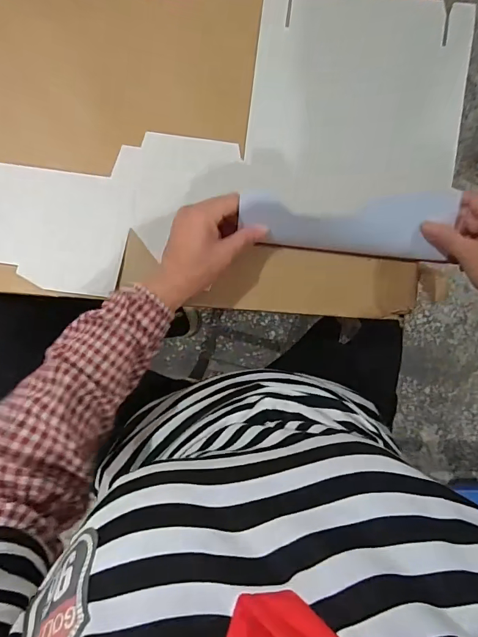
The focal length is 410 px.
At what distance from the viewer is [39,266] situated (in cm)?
44.6

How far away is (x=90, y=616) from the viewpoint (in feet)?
0.586

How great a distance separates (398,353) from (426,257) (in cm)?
23.1

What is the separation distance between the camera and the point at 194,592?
7.11 inches

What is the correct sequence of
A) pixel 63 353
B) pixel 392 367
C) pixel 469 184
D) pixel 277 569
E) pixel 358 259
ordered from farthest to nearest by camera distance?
pixel 469 184 → pixel 392 367 → pixel 358 259 → pixel 63 353 → pixel 277 569

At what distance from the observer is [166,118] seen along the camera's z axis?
487 millimetres

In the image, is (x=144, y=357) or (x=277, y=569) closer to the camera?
(x=277, y=569)

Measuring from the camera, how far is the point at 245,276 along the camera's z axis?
451 mm

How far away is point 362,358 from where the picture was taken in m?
0.607

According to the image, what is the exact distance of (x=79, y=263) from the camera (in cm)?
44.7

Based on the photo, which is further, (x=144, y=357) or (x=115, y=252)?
(x=115, y=252)

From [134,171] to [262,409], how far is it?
0.295 m

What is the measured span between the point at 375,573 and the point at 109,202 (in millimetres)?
419

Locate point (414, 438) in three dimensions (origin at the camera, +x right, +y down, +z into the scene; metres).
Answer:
(0.525, 0.357, 1.217)

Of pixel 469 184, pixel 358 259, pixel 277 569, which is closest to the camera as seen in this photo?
pixel 277 569

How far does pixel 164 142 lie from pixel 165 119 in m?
0.058

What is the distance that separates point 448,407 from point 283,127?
1.064 metres

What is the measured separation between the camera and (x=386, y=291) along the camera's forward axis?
1.475 ft

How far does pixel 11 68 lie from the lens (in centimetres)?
46.0

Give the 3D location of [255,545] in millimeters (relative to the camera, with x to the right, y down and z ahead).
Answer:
(8, 108, 193)

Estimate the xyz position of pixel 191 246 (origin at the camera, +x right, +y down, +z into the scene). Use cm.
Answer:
(-4.5, -6.8, 38.5)

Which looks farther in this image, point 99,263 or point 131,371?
point 99,263

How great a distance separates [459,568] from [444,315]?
3.791ft
